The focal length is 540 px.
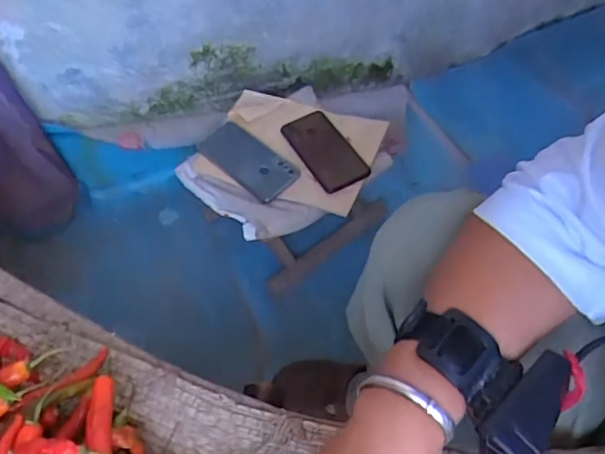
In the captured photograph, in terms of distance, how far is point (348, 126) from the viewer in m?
0.870

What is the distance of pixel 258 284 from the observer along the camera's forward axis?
34.84 inches

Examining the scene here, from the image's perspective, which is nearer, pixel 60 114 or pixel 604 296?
pixel 604 296

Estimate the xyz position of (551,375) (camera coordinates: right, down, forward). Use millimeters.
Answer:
(143, 85, 308)

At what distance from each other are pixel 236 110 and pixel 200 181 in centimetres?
14.3

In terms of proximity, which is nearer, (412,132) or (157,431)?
(157,431)

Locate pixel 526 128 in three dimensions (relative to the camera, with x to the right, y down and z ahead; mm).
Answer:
(505, -223, 1219)

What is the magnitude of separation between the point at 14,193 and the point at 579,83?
3.791ft

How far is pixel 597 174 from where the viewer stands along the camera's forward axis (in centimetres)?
32.1

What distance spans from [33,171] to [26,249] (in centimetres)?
14.8

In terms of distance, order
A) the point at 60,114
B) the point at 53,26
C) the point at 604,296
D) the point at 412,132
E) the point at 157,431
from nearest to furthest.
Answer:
the point at 604,296 < the point at 157,431 < the point at 53,26 < the point at 60,114 < the point at 412,132

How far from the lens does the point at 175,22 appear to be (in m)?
0.852

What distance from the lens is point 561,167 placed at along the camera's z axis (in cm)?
34.1

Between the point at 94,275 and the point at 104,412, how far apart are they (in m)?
0.586

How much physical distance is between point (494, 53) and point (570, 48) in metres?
0.173

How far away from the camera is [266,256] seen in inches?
35.49

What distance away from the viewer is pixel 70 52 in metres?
0.800

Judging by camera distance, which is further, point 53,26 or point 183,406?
point 53,26

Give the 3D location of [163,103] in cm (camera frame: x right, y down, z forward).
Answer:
(-24.4, -21.7, 95.0)

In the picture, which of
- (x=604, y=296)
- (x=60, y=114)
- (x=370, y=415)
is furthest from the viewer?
(x=60, y=114)

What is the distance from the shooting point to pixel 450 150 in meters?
1.185

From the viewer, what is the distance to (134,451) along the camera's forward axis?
405 millimetres

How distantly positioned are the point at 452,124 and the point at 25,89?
847 millimetres
